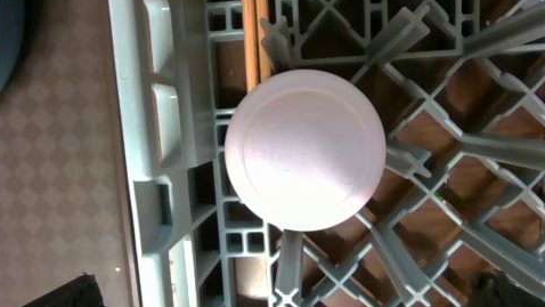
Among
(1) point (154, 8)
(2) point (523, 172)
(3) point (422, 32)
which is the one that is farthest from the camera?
(2) point (523, 172)

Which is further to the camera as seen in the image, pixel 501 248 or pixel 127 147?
pixel 501 248

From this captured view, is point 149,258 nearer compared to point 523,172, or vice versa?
point 149,258

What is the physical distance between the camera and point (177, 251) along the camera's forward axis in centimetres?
18.2

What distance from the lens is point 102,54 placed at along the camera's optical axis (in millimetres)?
240

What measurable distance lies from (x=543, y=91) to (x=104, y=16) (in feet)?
0.88

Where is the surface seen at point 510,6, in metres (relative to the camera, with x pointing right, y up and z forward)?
(0.132, 0.081, 0.205)

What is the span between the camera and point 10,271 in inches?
10.27

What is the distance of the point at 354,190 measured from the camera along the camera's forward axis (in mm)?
127

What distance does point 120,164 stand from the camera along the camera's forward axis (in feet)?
0.80

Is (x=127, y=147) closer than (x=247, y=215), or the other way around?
(x=127, y=147)

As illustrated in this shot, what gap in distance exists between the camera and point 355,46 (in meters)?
0.22

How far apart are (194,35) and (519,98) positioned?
0.586ft

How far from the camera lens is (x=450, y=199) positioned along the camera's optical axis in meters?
0.23

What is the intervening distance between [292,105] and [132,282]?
19.3 centimetres

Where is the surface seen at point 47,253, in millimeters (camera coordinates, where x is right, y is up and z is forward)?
(-158, -70, 257)

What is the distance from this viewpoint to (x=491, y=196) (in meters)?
0.23

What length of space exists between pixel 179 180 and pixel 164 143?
0.070 ft

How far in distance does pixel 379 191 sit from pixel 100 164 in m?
0.18

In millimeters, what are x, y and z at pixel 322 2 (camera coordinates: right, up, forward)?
(27, 82, 206)

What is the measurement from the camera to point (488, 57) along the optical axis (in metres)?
0.21

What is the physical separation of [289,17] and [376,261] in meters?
0.16

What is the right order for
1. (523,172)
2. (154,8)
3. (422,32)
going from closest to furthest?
(422,32) < (154,8) < (523,172)
